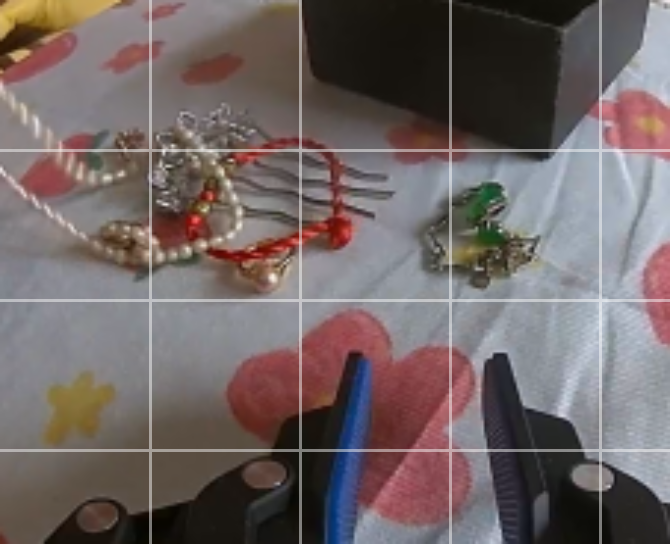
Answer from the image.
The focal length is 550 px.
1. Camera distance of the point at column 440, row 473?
Its depth is about 125 mm.
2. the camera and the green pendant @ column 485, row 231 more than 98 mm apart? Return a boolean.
true
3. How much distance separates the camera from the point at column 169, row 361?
Somewhere near 160 mm.
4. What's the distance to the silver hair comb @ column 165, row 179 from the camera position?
Its depth is about 204 mm.
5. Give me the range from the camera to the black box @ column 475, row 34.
The depth is 179 mm.
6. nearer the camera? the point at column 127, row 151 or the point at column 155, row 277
Closer: the point at column 155, row 277
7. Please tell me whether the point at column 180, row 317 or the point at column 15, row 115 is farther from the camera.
The point at column 15, row 115 is farther.
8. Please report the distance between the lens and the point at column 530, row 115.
I'd say 187 mm.
